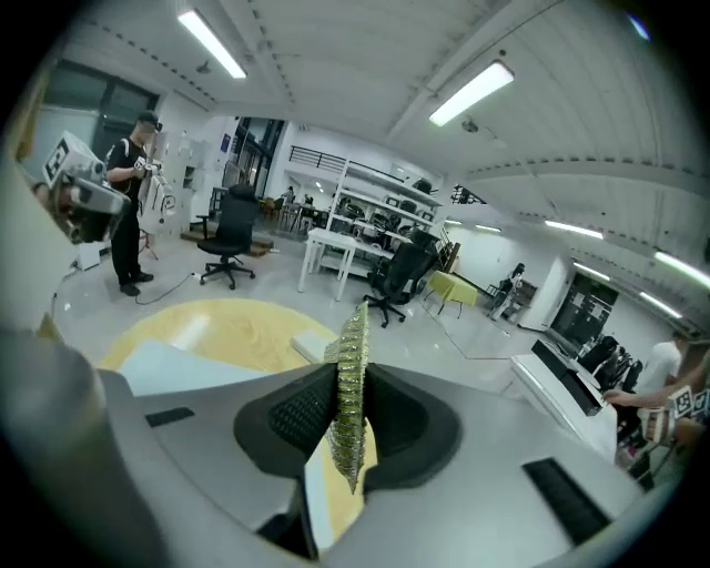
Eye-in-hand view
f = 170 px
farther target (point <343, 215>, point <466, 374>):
point <343, 215>
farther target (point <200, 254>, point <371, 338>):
point <200, 254>
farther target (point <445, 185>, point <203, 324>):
point <445, 185>
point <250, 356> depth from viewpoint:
32 centimeters
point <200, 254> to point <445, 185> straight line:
492 centimeters
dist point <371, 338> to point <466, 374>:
121 centimeters
